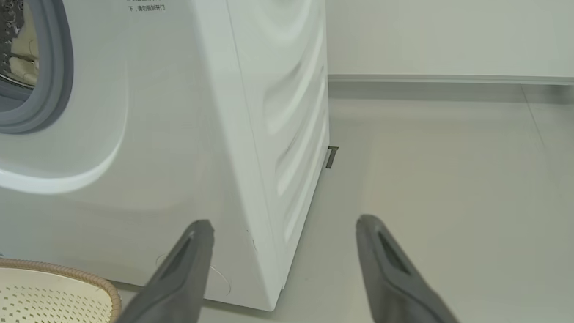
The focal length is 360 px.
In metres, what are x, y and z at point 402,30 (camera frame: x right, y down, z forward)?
(0.268, -0.307, 0.867)

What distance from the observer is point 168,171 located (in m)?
0.361

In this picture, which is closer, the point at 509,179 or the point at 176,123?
the point at 176,123

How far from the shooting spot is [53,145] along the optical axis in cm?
42.1

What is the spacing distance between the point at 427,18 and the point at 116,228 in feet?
2.544

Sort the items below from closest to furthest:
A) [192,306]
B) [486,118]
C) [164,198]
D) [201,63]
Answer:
1. [192,306]
2. [201,63]
3. [164,198]
4. [486,118]

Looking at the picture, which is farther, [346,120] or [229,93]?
[346,120]

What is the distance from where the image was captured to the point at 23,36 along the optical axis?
547 millimetres

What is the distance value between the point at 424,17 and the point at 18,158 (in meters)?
0.825

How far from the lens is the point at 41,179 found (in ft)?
1.526

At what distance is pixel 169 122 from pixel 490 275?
1.691ft

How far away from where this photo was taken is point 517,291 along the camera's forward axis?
1.705 ft

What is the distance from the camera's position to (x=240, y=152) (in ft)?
1.116

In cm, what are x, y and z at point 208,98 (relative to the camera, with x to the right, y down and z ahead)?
(-6.2, -5.0, 29.1)

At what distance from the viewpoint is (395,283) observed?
0.082 meters

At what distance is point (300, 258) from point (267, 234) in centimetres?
18.4

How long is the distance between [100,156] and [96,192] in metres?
0.050

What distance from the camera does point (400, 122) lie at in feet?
2.986

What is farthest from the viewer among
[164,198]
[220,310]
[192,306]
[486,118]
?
[486,118]

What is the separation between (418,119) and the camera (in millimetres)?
914

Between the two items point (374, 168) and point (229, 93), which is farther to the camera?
point (374, 168)

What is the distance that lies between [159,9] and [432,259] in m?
0.527

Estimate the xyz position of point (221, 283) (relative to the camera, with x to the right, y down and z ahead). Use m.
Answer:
(-0.088, 0.164, 0.480)
